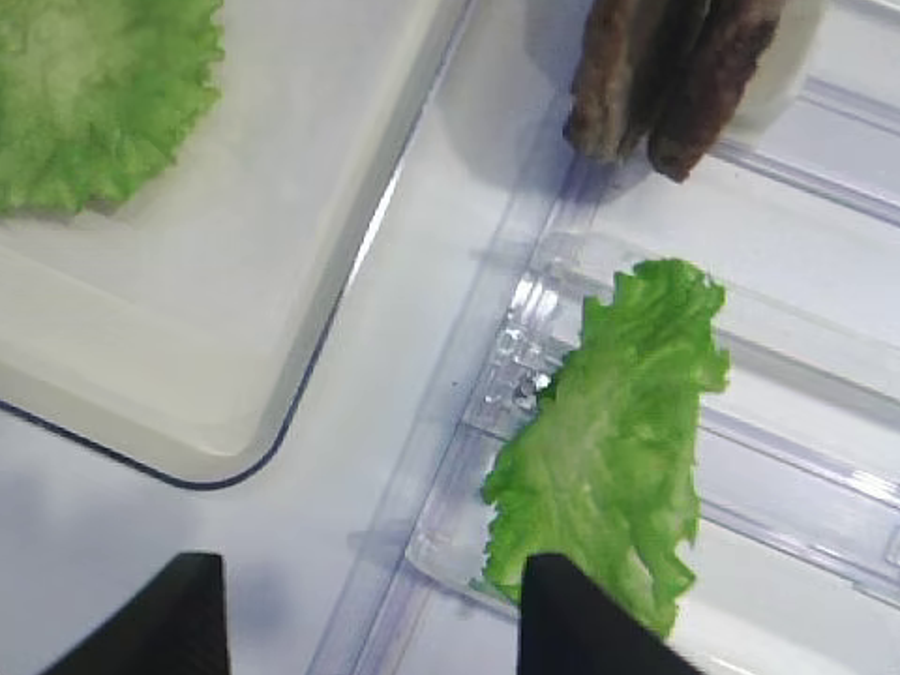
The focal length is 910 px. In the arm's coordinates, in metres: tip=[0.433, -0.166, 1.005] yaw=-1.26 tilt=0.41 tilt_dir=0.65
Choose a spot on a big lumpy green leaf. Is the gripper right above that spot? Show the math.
Big lumpy green leaf: at (47, 102)
Going straight down, the gripper lands at: (452, 489)
Error right in the image ≈ -0.137 m
Error up in the image ≈ 0.130 m
Image right, in the arm's axes = (cos(yaw), sin(yaw)) = (cos(-1.26), sin(-1.26)) = (0.306, -0.952)
Image up, in the arm's axes = (-sin(yaw), cos(yaw)) = (0.952, 0.306)
Move = error right × image right + error up × image up = -0.137 × (0.306, -0.952) + 0.130 × (0.952, 0.306) = (0.082, 0.170) m
Target = tip + move = (0.433, -0.166) + (0.082, 0.170) = (0.515, 0.004) m
Length of the move = √(0.082² + 0.170²) = 0.189 m
Lined up (within 0.02 m)? 0.189 ≥ 0.02, so no
